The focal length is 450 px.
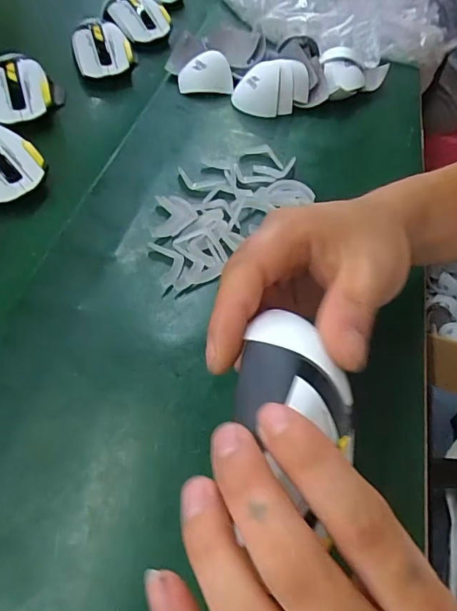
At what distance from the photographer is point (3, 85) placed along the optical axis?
0.467 m

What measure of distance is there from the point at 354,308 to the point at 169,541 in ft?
0.524

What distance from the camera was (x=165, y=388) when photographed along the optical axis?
0.296 metres

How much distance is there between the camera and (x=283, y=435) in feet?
0.497

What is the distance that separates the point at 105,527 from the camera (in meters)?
0.240

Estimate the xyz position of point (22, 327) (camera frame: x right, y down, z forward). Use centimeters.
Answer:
(-14.2, 1.6, 31.6)

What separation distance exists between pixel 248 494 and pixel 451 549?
0.259m

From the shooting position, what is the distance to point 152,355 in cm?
31.2

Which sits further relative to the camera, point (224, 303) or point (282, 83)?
point (282, 83)

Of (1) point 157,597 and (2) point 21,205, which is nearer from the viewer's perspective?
(1) point 157,597

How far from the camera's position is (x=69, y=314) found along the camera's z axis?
328mm

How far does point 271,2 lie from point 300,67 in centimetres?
14.5

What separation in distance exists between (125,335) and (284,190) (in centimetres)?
20.5

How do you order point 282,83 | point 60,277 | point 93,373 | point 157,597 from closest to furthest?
point 157,597 < point 93,373 < point 60,277 < point 282,83

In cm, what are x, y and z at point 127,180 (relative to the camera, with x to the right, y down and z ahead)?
(-9.2, -11.2, 42.8)

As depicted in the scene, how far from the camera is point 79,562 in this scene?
0.228 m

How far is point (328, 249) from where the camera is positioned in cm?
22.9

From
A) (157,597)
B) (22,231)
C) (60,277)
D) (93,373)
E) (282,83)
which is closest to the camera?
(157,597)

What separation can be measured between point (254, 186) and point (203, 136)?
0.284 ft

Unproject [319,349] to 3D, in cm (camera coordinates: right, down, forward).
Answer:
(4.0, 2.0, 19.6)

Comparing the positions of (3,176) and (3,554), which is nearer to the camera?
(3,554)

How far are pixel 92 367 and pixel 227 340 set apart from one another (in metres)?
0.145

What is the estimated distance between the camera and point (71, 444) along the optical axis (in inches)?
10.50
